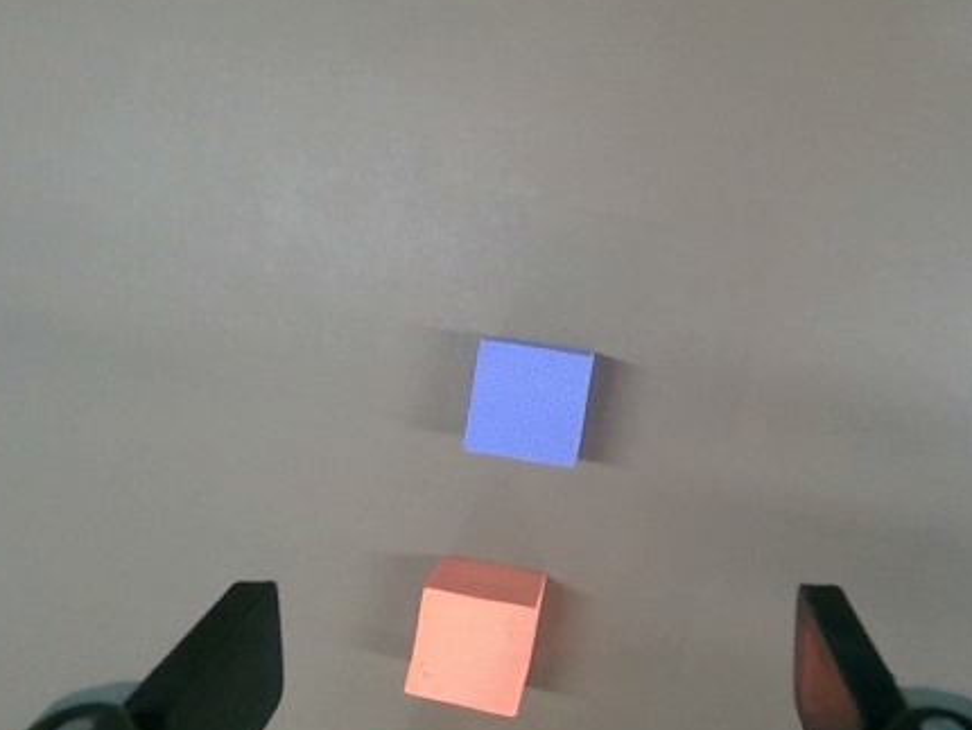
**Question:** How far forward along the tool axis does the orange block sit relative to the gripper's fingertips, in millimeters? Answer in a sentence.
**Answer:** The orange block is 292 millimetres ahead.

**Question:** How far are the gripper fingertips from the purple cube near <532, 389>, in millimeters? Tell me briefly.
**Answer:** approx 305 millimetres

**Question:** How big is the sideways gap from the hand to the orange block, and which way, in millimeters? Tell me briefly.
**Answer:** About 51 millimetres to the left, I think.

